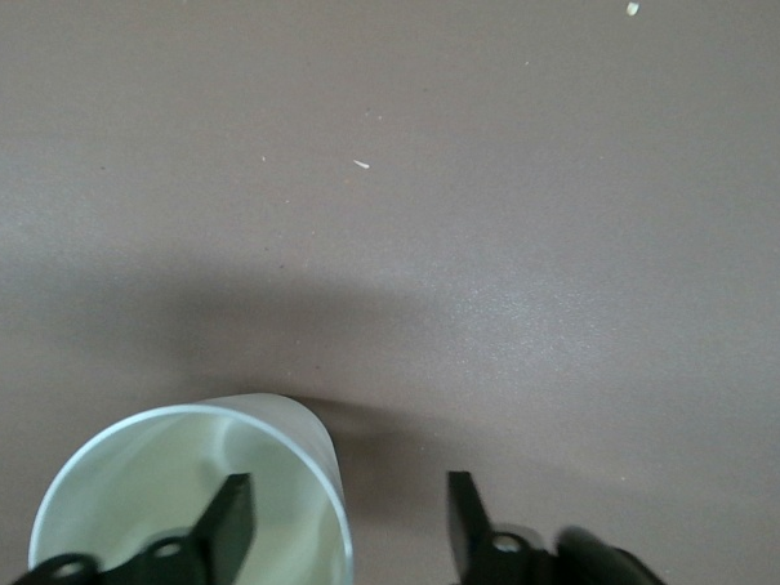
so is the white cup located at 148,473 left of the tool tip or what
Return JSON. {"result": true}
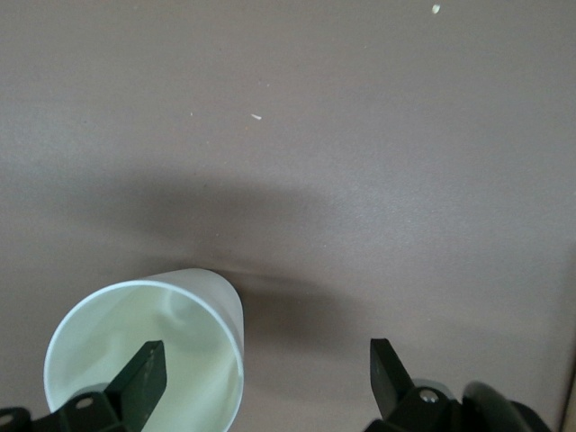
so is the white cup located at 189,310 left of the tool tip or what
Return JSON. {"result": true}
